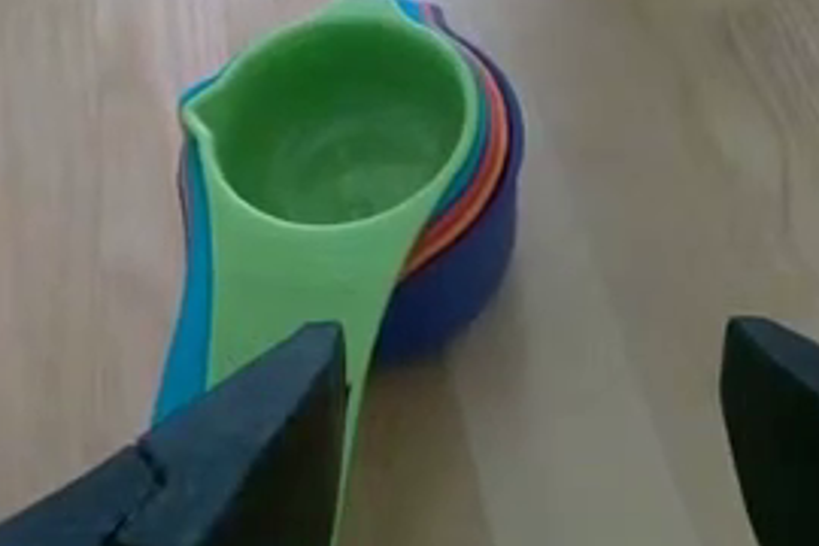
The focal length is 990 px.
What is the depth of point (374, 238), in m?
0.21
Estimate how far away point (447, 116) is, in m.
0.24
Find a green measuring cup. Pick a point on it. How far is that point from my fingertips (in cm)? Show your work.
Where the fingertips would meet: at (531, 356), depth ≈ 10.9 cm
Green measuring cup: at (332, 119), depth ≈ 25.2 cm
Ahead = object depth − fingertip depth = 25.2 − 10.9 = 14.3 cm
Right of the fingertips ≈ -3.7 cm
Down from the fingertips ≈ -3.6 cm
Straight-line distance = √(ahead² + right² + down²) = √(14.3² + (-3.7)² + (-3.6)²) = 15.2 cm
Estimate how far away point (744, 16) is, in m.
0.32
